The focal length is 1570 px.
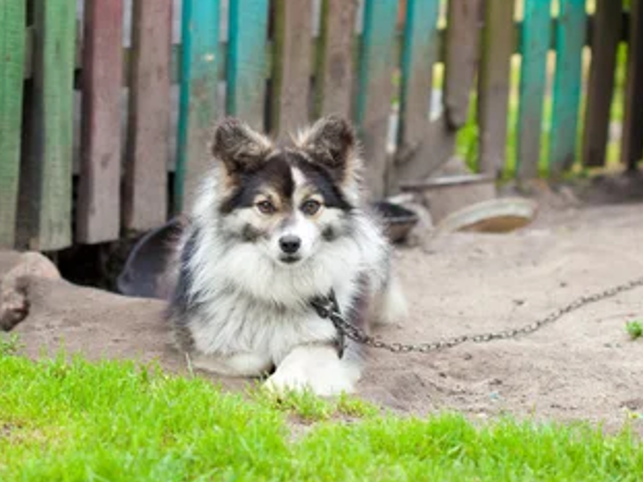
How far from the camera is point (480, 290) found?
6.95 m

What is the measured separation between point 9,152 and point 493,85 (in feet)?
10.4

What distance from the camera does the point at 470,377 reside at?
5707 mm

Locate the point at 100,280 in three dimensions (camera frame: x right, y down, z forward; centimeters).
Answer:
(-106, 19, 751)

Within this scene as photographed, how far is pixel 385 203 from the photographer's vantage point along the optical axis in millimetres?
7882

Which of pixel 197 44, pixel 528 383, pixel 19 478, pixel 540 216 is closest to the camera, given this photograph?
pixel 19 478

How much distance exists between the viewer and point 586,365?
5.77 meters

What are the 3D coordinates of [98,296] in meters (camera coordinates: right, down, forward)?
(-0.90, 0.23, 6.33)

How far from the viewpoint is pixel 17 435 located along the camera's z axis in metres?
4.71

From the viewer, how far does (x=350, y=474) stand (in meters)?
4.41

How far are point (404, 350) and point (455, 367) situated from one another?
24 centimetres

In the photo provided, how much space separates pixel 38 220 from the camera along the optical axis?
6.71m

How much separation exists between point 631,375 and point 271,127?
2.65 metres

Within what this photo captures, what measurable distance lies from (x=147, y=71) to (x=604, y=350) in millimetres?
2414

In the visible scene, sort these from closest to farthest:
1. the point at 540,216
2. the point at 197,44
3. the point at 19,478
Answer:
the point at 19,478 → the point at 197,44 → the point at 540,216

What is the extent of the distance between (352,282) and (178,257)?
740 mm

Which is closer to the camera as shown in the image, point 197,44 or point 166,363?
point 166,363

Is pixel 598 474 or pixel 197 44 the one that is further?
pixel 197 44

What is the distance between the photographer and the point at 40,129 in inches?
261

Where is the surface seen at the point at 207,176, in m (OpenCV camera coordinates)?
(-0.43, -0.24, 5.88)

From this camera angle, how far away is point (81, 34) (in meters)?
6.88

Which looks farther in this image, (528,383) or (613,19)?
(613,19)

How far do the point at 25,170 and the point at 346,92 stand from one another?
185cm
